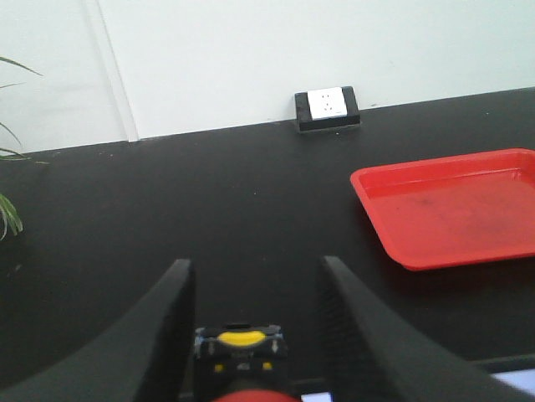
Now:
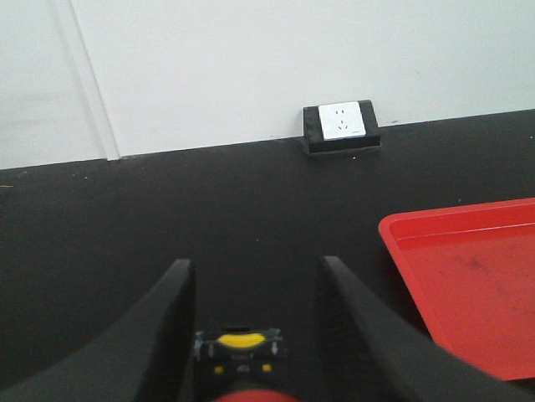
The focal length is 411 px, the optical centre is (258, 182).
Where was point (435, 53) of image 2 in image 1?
[406, 45]
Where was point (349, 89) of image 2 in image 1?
[334, 77]
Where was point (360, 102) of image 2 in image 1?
[343, 88]
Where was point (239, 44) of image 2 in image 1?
[239, 40]
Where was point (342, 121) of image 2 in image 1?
[327, 104]
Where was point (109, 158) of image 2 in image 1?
[129, 140]
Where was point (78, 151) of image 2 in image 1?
[103, 134]
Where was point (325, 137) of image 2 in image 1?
[313, 117]
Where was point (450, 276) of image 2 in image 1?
[404, 210]
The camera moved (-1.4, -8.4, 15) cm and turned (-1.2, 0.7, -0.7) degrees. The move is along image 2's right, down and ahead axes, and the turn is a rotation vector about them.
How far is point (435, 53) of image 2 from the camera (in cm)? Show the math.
Same point in image 1: (406, 45)
Lens distortion: small
With the camera's turn undone = (406, 45) rotated by (1.2, -0.7, 0.7) degrees = (403, 38)
Parallax in x = 403 - 435 = -32 px
Pixels from centre = 403 - 258 = 145 px
Depth = (focal length * move right - pixels from centre * move ahead) / parallax = (411 * (-1.4) - 145 * 15) / (-32) = (-575.4 - 2175) / (-32) = -2750.4 / (-32) = 86.0 cm
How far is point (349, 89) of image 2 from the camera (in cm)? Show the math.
Same point in image 1: (334, 77)
Lens distortion: small
With the camera's turn undone = (334, 77) rotated by (1.2, -0.7, 0.7) degrees = (331, 69)
Parallax in y = 69 - 89 = -20 px
Pixels from centre = 69 - 182 = -113 px
Depth = (focal length * move down - pixels from centre * move ahead) / parallax = (411 * (-8.4) - (-113) * 15) / (-20) = (-3452.4 - (-1695)) / (-20) = -1757.4 / (-20) = 87.9 cm
